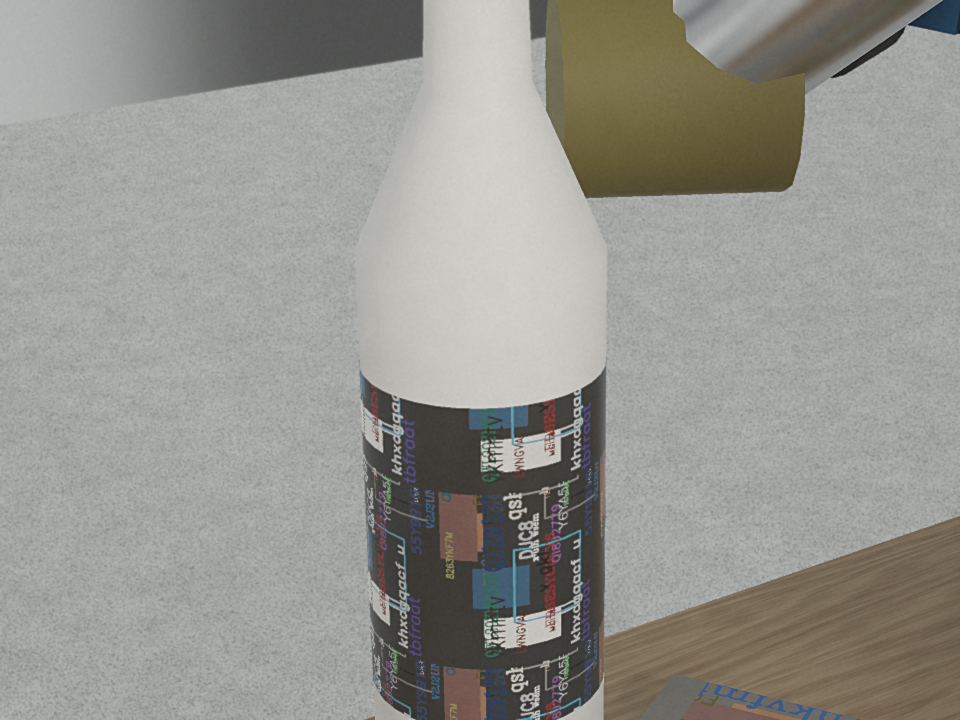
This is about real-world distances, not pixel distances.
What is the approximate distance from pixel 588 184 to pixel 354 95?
4284 mm

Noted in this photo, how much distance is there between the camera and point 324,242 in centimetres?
391.2

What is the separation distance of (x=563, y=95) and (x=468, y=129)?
16.7cm

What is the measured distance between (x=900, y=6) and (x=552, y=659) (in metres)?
0.27

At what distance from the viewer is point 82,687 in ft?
7.83

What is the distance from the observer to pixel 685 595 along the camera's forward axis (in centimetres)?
256.9

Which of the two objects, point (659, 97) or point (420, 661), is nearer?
point (420, 661)

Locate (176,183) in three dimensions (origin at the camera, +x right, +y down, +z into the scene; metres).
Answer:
(-0.661, -0.384, 4.297)

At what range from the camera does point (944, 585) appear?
77.8cm

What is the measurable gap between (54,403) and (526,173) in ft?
8.93

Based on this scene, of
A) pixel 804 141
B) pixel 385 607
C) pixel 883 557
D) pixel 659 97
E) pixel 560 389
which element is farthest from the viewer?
pixel 804 141

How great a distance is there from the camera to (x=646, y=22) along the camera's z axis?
723 millimetres

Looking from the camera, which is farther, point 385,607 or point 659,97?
point 659,97

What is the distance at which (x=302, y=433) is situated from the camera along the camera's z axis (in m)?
3.06

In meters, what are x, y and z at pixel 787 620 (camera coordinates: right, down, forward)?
(0.117, 0.100, 0.754)

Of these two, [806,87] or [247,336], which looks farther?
[247,336]

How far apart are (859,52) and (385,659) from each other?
11.22 inches

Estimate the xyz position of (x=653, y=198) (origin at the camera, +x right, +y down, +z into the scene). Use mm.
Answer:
(364, -339, 4140)

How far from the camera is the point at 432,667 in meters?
0.61

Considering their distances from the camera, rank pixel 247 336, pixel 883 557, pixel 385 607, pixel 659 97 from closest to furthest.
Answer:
pixel 385 607
pixel 659 97
pixel 883 557
pixel 247 336

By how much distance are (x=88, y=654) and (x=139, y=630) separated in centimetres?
7.9

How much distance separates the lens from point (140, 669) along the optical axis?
2421mm

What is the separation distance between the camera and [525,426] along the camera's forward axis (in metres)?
0.58
